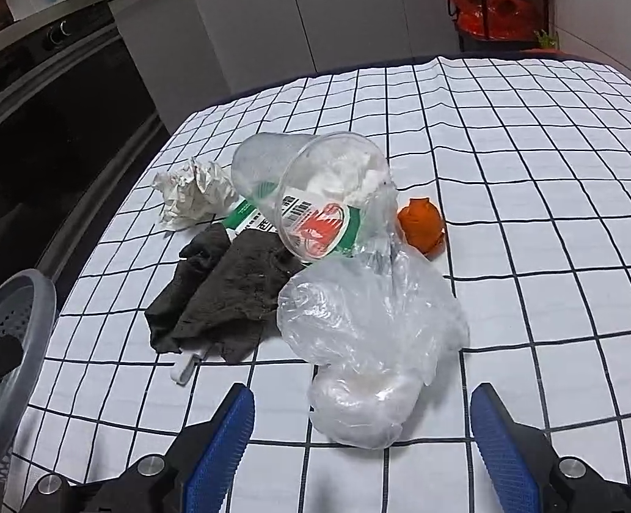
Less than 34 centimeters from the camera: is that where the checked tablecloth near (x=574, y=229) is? Yes.
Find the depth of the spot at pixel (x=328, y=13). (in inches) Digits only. 44.4
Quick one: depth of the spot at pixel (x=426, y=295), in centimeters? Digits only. 16.5
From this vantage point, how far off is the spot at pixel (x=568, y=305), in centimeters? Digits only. 17.3
